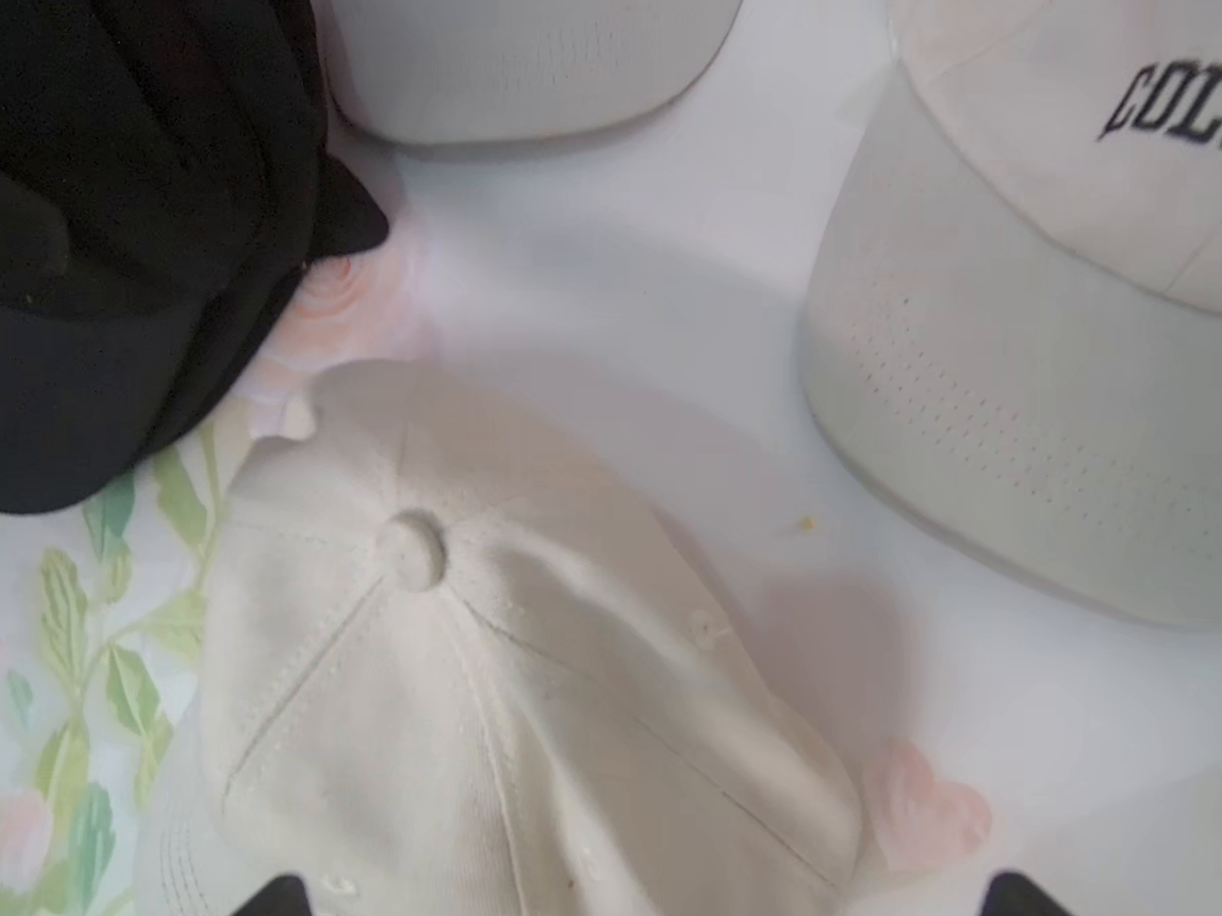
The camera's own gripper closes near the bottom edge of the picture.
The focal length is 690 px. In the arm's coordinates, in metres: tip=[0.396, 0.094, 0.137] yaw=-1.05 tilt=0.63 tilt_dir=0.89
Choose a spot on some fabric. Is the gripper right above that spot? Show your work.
Fabric: at (503, 741)
Going straight down, the gripper lands at: (719, 782)
Error right in the image ~ -0.038 m
Error up in the image ~ 0.012 m
Image right, in the arm's axes = (cos(yaw), sin(yaw)) = (cos(-1.05), sin(-1.05)) = (0.498, -0.867)
Image up, in the arm's axes = (-sin(yaw), cos(yaw)) = (0.867, 0.498)
Move = error right * image right + error up * image up = -0.038 * (0.498, -0.867) + 0.012 * (0.867, 0.498) = (-0.009, 0.039) m
New position = tip + move = (0.396, 0.094) + (-0.009, 0.039) = (0.387, 0.133) m
Distance to move = sqrt((-0.009)**2 + 0.039**2) = 0.040 m
Lined up (within 0.02 m)? 0.040 >= 0.02, so no
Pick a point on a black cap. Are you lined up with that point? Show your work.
Black cap: at (73, 11)
Going straight down, the gripper lands at: (719, 782)
Error right in the image ~ -0.173 m
Error up in the image ~ 0.185 m
Image right, in the arm's axes = (cos(yaw), sin(yaw)) = (cos(-1.05), sin(-1.05)) = (0.498, -0.867)
Image up, in the arm's axes = (-sin(yaw), cos(yaw)) = (0.867, 0.498)
Move = error right * image right + error up * image up = -0.173 * (0.498, -0.867) + 0.185 * (0.867, 0.498) = (0.074, 0.242) m
New position = tip + move = (0.396, 0.094) + (0.074, 0.242) = (0.470, 0.336) m
Distance to move = sqrt(0.074**2 + 0.242**2) = 0.253 m
Lined up (within 0.02 m)? 0.253 >= 0.02, so no
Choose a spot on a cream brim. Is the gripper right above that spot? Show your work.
Cream brim: at (551, 29)
Going straight down, the gripper lands at: (719, 782)
Error right in the image ~ -0.074 m
Error up in the image ~ 0.239 m
Image right, in the arm's axes = (cos(yaw), sin(yaw)) = (cos(-1.05), sin(-1.05)) = (0.498, -0.867)
Image up, in the arm's axes = (-sin(yaw), cos(yaw)) = (0.867, 0.498)
Move = error right * image right + error up * image up = -0.074 * (0.498, -0.867) + 0.239 * (0.867, 0.498) = (0.170, 0.183) m
New position = tip + move = (0.396, 0.094) + (0.170, 0.183) = (0.566, 0.277) m
Distance to move = sqrt(0.170**2 + 0.183**2) = 0.250 m
Lined up (within 0.02 m)? 0.250 >= 0.02, so no
